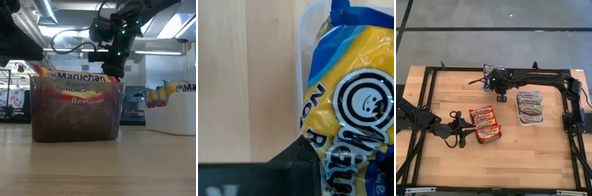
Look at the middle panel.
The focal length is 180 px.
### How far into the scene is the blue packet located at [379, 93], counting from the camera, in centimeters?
The depth is 6.1cm.

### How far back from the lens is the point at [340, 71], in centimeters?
About 6.6cm from the camera.

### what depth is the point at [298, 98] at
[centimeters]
It's roughly 19.3cm from the lens.

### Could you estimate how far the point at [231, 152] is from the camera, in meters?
The depth is 0.183m.

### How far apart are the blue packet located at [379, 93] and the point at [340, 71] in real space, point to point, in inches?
Looks like 0.6in.

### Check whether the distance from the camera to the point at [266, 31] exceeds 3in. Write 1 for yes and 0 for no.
1

